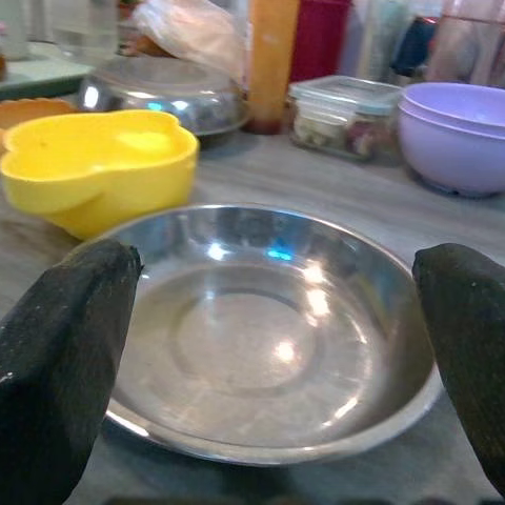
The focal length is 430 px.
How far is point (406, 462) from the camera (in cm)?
15.2
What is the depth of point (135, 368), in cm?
17.2
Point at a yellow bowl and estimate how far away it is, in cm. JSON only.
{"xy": [55, 153], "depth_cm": 27.0}
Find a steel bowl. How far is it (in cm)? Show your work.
Location: (202, 92)
Edge pixels: (88, 74), (246, 112)
Apparent size = sqrt((246 - 88)**2 + (112 - 74)**2) = 163 px
Physical size ~ 16.1 cm
Depth = focal length * physical size / apparent size = 430 * 16.1 / 163 = 42.5 cm
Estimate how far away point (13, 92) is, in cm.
48.8
